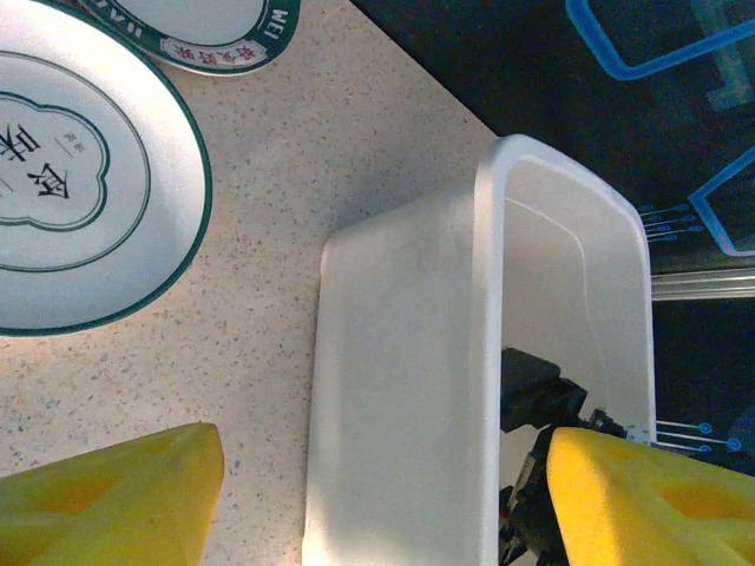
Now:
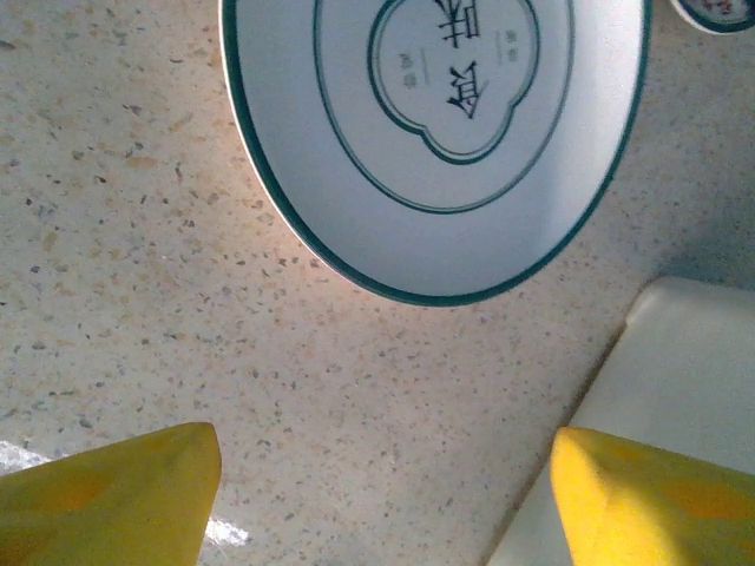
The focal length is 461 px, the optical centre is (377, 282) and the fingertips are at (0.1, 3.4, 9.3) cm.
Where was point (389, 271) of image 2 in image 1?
[59, 317]
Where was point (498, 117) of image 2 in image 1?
[92, 188]
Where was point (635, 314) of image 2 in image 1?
[322, 266]
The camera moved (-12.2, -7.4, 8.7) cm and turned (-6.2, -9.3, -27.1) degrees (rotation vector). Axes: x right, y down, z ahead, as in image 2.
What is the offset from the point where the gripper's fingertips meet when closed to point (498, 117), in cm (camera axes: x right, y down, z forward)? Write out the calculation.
Match in image 1: (92, 188)
Lens distortion: small
Corrected for the turn = (92, 188) rotated by (6.2, 9.3, 27.1) degrees = (256, 45)
Shift in x = 256 − 498 = -242 px
Pixels from centre = 256 − 377 = -121 px
Depth = (focal length × move right − pixels from centre × move ahead) / shift = (461 × (-12.2) − (-121) × 8.7) / (-242) = (-5624.2 − (-1052.7)) / (-242) = -4571.5 / (-242) = 18.9 cm
Right of the camera = (x − centre x) × depth / focal length = (498 − 377) × 18.9 / 461 = 5.0 cm
Down from the camera = (y − centre y) × depth / focal length = (117 − 282) × 18.9 / 461 = -6.8 cm
Offset = (right, down, depth) − fingertips = (5.0, -6.8, 18.9) − (0.1, 3.4, 9.3) = (4.9, -10.2, 9.6) cm
Between the fingers? no
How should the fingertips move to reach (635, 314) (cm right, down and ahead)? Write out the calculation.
Match in image 1: (322, 266)
Lens distortion: small
Corrected for the turn = (322, 266) rotated by (6.2, 9.3, 27.1) degrees = (419, 211)
Shift in x = 419 − 635 = -216 px
Pixels from centre = 419 − 377 = 42 px
Depth = (focal length × move right − pixels from centre × move ahead) / shift = (461 × (-12.2) − 42 × 8.7) / (-216) = (-5624.2 − 365.4) / (-216) = -5989.6 / (-216) = 27.7 cm
Right of the camera ≈ 15.7 cm
Down from the camera ≈ 1.9 cm
Offset = (right, down, depth) − fingertips = (15.7, 1.9, 27.7) − (0.1, 3.4, 9.3) = (15.6, -1.5, 18.4) cm
Between the fingers? no
